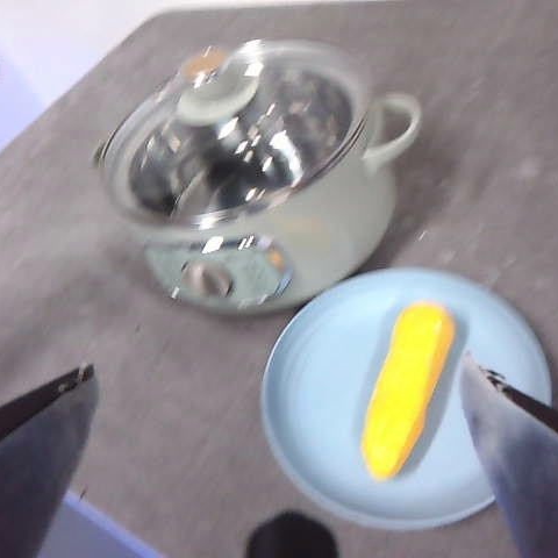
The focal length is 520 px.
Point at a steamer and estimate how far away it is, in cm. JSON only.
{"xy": [252, 174], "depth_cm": 54.2}
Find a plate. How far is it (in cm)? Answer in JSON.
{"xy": [309, 396], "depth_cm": 41.1}
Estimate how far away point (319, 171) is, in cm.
37.3
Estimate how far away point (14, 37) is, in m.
1.229
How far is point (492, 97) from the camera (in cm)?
57.3
